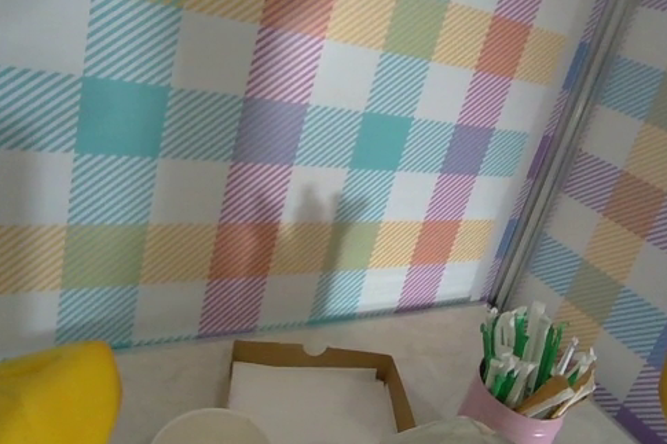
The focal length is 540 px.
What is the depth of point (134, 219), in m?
0.65
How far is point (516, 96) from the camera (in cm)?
91.1
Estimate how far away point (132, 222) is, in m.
0.65
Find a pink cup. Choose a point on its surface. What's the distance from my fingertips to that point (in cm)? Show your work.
Where the fingertips would meet: at (388, 371), depth ≈ 9.3 cm
Pink cup: at (531, 433), depth ≈ 54.5 cm
Forward = object depth − fingertip depth = 54.5 − 9.3 = 45.2 cm
Right of the fingertips ≈ 14.9 cm
Down from the fingertips ≈ 23.6 cm
Distance = √(forward² + right² + down²) = √(45.2² + 14.9² + 23.6²) = 53.1 cm
